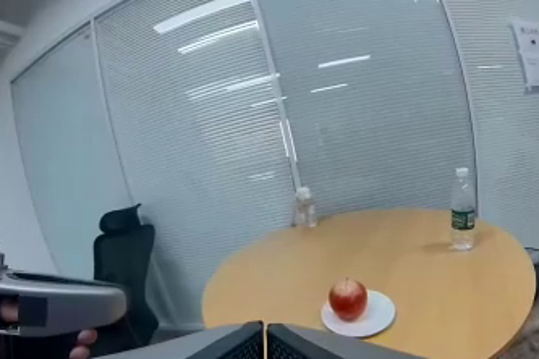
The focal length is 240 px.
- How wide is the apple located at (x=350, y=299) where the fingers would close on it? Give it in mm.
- approx. 77 millimetres
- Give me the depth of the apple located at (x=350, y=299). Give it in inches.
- approx. 16.7 inches
